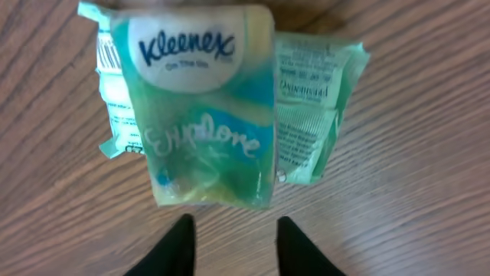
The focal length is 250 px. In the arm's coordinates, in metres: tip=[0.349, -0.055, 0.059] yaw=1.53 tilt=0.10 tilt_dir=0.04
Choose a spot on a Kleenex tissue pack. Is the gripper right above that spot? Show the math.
Kleenex tissue pack: pixel (200, 108)
Going straight down, the gripper lands at: (242, 208)
Gap right in the image ~ -0.015 m
Gap up in the image ~ 0.043 m
Image right, in the arm's axes = (cos(yaw), sin(yaw)) = (cos(1.53), sin(1.53)) = (0.041, 0.999)
Image up, in the arm's axes = (-sin(yaw), cos(yaw)) = (-0.999, 0.041)
Move = gap right * image right + gap up * image up = -0.015 * (0.041, 0.999) + 0.043 * (-0.999, 0.041) = (-0.044, -0.013) m
Target = tip + move = (0.349, -0.055) + (-0.044, -0.013) = (0.305, -0.068) m
Distance to move = sqrt((-0.044)**2 + (-0.013)**2) = 0.046 m
Lined up (within 0.02 m)? 0.046 >= 0.02, so no
